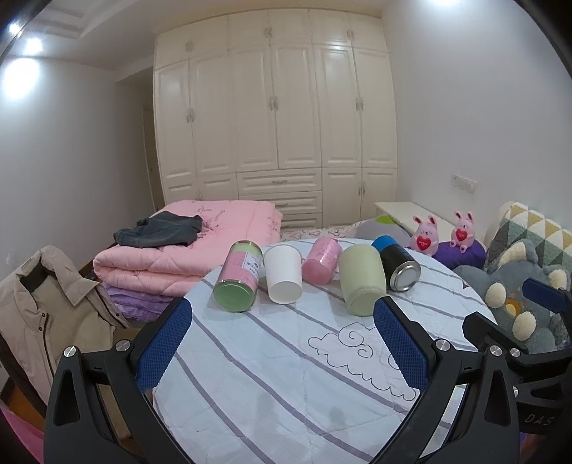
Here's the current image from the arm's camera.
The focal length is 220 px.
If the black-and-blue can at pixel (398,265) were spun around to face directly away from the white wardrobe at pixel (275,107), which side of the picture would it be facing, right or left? right
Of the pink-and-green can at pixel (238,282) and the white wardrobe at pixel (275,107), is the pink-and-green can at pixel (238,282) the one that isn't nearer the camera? no
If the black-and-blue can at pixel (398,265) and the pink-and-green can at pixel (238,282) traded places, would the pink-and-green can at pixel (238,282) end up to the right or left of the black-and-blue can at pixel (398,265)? right
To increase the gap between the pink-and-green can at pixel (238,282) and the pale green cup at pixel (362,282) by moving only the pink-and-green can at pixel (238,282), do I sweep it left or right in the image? left
